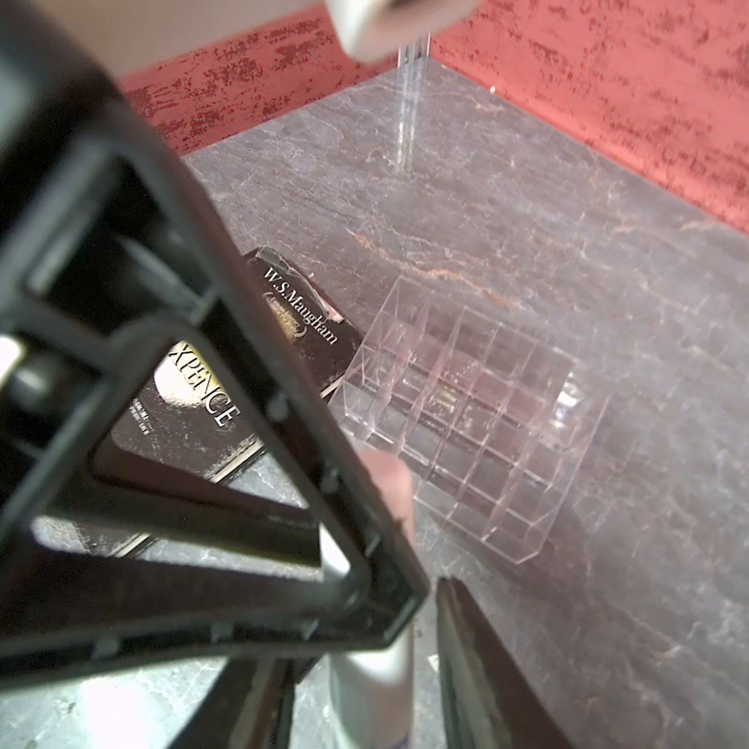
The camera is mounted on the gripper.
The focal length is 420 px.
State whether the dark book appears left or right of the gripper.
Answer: left
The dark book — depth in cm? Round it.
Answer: 28 cm
